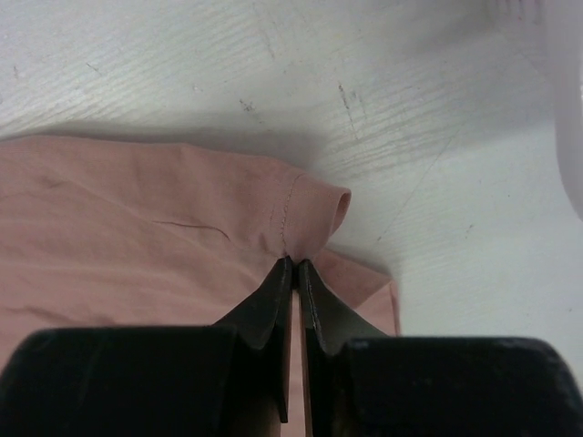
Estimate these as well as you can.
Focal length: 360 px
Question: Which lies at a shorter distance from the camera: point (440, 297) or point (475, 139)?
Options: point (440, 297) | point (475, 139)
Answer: point (475, 139)

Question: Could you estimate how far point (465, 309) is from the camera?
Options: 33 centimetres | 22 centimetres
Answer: 22 centimetres

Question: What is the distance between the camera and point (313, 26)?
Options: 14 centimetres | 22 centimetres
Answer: 14 centimetres

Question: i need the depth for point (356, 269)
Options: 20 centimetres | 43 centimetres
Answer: 20 centimetres

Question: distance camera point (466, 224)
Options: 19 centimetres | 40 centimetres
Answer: 19 centimetres

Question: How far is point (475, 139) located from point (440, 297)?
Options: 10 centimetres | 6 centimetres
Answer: 10 centimetres

